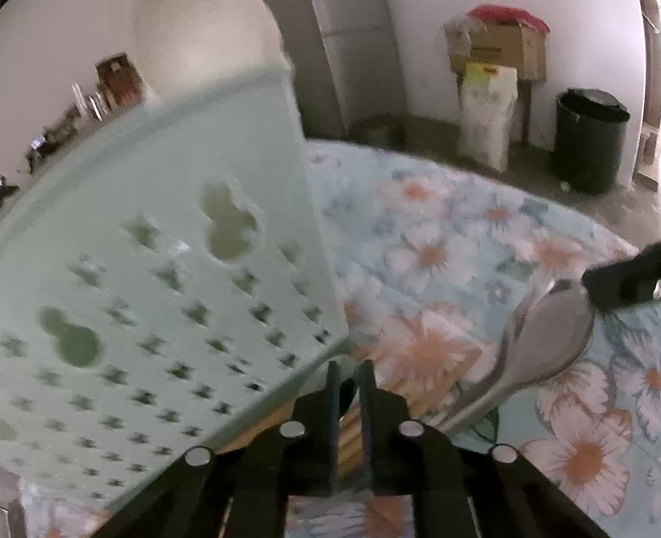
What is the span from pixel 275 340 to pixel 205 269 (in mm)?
46

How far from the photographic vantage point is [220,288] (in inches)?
3.65

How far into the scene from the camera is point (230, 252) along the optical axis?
3.52 inches

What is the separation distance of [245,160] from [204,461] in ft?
0.264

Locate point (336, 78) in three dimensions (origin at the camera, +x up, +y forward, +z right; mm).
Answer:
(1200, 1625, 19)

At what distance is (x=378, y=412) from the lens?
0.269ft

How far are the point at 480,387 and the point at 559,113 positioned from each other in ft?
4.864

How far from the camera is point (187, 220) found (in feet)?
0.250

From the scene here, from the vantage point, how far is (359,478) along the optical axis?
101mm

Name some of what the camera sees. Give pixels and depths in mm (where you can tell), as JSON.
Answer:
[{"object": "flowered cloth", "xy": [589, 459]}, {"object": "green holed basket", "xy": [149, 283], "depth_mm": 76}, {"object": "metal spoon", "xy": [540, 347]}]

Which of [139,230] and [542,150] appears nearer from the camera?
[139,230]

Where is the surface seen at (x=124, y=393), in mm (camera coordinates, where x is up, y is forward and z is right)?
(-41, 82, -74)

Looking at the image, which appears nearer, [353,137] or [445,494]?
[445,494]

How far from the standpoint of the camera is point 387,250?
200 millimetres

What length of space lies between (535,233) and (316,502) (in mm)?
216

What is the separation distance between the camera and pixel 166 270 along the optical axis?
0.078m

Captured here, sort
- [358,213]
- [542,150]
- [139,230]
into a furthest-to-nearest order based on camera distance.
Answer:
[542,150]
[358,213]
[139,230]

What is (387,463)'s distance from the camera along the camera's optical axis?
63 millimetres
